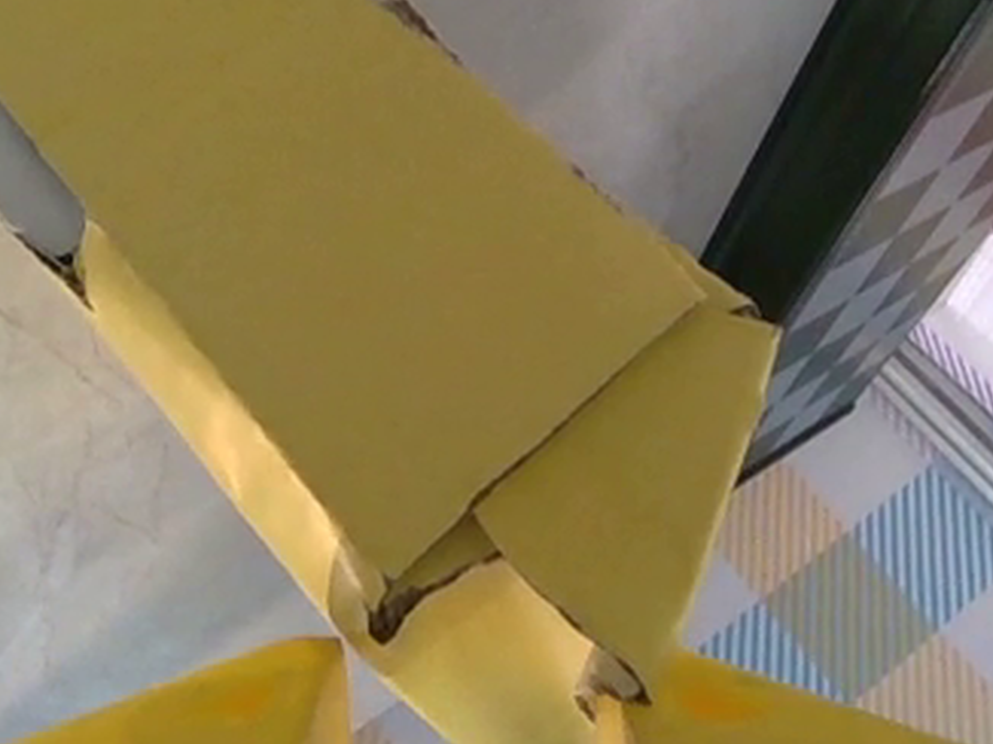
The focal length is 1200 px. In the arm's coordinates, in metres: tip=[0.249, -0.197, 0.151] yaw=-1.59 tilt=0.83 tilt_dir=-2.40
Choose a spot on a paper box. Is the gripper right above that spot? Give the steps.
Paper box: at (458, 382)
Where the gripper would land: (468, 700)
Gap right in the picture ≈ 0.012 m
Gap up in the picture ≈ 0.016 m
Picture right, in the arm's axes = (cos(yaw), sin(yaw)) = (cos(-1.59), sin(-1.59)) = (-0.019, -1.000)
Picture up, in the arm's axes = (-sin(yaw), cos(yaw)) = (1.000, -0.019)
Move = gap right × picture right + gap up × picture up = 0.012 × (-0.019, -1.000) + 0.016 × (1.000, -0.019) = (0.016, -0.012) m
New position = tip + move = (0.249, -0.197) + (0.016, -0.012) = (0.265, -0.209) m
Distance to move = √(0.016² + (-0.012)²) = 0.02000 m
Lined up (within 0.02 m)? 0.02000 ≥ 0.02, so no
